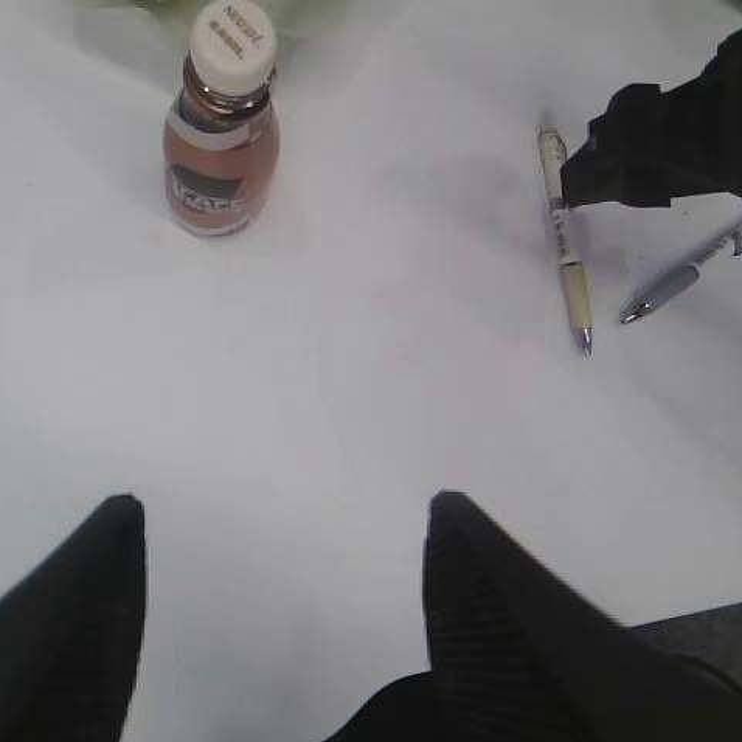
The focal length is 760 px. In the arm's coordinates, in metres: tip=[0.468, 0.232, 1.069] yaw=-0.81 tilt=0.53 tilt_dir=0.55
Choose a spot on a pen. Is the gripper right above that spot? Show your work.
Pen: pixel (553, 146)
Where the gripper would land: (208, 488)
Offset right in the picture ≈ 0.206 m
Offset up in the picture ≈ 0.209 m
Picture right, in the arm's axes = (cos(yaw), sin(yaw)) = (cos(-0.81), sin(-0.81)) = (0.689, -0.724)
Picture up, in the arm's axes = (-sin(yaw), cos(yaw)) = (0.724, 0.689)
Move = offset right × picture right + offset up × picture up = 0.206 × (0.689, -0.724) + 0.209 × (0.724, 0.689) = (0.293, -0.005) m
Target = tip + move = (0.468, 0.232) + (0.293, -0.005) = (0.761, 0.227) m
Distance to move = √(0.293² + (-0.005)²) = 0.293 m
Lined up (within 0.02 m)? 0.293 ≥ 0.02, so no
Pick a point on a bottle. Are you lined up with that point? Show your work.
Bottle: pixel (221, 131)
Where the gripper would land: (208, 488)
Offset right in the picture ≈ -0.003 m
Offset up in the picture ≈ 0.153 m
Picture right, in the arm's axes = (cos(yaw), sin(yaw)) = (cos(-0.81), sin(-0.81)) = (0.689, -0.724)
Picture up, in the arm's axes = (-sin(yaw), cos(yaw)) = (0.724, 0.689)
Move = offset right × picture right + offset up × picture up = -0.003 × (0.689, -0.724) + 0.153 × (0.724, 0.689) = (0.109, 0.108) m
Target = tip + move = (0.468, 0.232) + (0.109, 0.108) = (0.577, 0.340) m
Distance to move = √(0.109² + 0.108²) = 0.153 m
Lined up (within 0.02 m)? 0.153 ≥ 0.02, so no
